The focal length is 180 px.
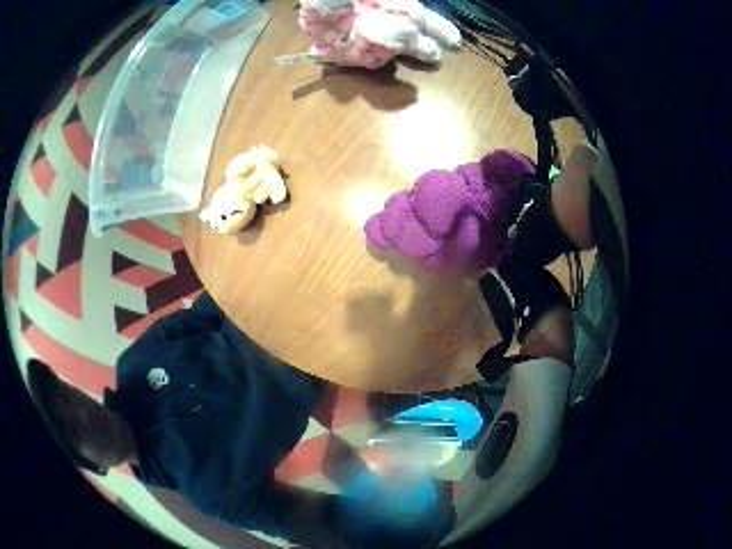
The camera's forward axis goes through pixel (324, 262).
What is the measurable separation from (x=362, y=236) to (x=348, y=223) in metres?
0.018

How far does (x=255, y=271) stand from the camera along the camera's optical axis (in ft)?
0.746

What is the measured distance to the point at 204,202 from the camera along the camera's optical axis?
0.834 ft

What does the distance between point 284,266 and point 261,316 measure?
96 mm

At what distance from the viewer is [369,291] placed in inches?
6.49

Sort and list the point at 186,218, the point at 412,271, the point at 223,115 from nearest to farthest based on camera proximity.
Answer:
the point at 412,271 → the point at 223,115 → the point at 186,218

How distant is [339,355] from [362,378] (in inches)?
1.65

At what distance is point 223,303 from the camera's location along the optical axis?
0.946 feet

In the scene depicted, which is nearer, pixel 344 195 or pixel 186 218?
pixel 344 195

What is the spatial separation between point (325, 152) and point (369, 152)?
0.042 metres

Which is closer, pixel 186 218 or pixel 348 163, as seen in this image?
pixel 348 163

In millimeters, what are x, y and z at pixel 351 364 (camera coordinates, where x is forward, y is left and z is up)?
(192, -32, -123)

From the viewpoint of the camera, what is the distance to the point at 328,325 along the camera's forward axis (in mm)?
194

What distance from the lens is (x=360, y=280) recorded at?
167mm

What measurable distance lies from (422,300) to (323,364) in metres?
0.149

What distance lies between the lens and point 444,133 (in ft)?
0.347

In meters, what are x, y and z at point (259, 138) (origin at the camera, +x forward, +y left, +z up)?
(0.182, 0.080, 0.153)

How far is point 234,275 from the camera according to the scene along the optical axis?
0.251 meters

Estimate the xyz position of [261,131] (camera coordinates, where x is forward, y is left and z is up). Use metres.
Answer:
(0.178, 0.077, 0.161)

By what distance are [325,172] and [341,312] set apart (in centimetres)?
14.1

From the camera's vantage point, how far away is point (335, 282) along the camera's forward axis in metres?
0.178

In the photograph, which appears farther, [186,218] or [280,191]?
[186,218]

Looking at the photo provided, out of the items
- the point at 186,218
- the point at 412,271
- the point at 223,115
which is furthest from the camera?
the point at 186,218
